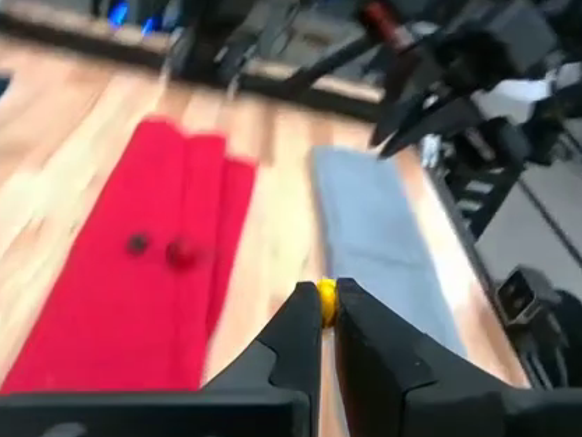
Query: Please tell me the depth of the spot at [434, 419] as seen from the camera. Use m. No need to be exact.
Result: Depth: 0.05 m.
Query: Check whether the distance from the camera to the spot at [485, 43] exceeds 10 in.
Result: Yes
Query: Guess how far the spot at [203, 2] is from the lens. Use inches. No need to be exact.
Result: Approximately 27 in.
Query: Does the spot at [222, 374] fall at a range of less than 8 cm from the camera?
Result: Yes
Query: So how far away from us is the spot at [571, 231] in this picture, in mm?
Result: 2683 mm, roughly.
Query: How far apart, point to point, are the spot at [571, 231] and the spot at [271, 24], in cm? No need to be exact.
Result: 209 cm
